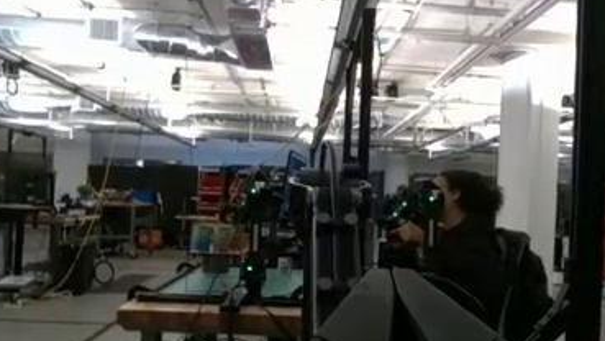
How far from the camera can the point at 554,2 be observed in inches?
149.08

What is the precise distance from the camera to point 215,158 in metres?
6.00

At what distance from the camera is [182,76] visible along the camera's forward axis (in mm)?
5936

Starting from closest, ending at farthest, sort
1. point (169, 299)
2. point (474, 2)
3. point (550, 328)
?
point (550, 328) < point (169, 299) < point (474, 2)

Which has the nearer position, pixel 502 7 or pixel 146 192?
pixel 502 7

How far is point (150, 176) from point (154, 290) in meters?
4.17

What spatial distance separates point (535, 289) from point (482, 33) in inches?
113.83

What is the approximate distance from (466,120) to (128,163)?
369.7 cm

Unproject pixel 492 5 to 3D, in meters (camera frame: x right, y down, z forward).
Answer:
(1.516, -1.307, 4.178)

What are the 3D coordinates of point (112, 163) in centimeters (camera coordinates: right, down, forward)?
(-208.9, -7.0, 606.9)

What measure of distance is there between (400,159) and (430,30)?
5.020 feet

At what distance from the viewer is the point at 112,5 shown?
4.92m

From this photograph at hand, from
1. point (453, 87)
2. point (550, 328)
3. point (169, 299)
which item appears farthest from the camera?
point (453, 87)

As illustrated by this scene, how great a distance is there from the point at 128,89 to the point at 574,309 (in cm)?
585.7

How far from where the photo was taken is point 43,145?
6.01 metres

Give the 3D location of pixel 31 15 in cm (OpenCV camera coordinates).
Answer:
(-246.8, -141.2, 515.2)

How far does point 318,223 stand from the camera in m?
0.47

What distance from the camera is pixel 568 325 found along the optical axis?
702 millimetres

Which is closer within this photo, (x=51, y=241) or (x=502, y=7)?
(x=502, y=7)

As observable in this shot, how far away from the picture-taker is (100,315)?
16.120 ft

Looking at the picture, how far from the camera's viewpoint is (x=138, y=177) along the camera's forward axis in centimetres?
602.5

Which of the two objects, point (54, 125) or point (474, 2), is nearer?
point (474, 2)

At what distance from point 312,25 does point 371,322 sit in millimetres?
4754
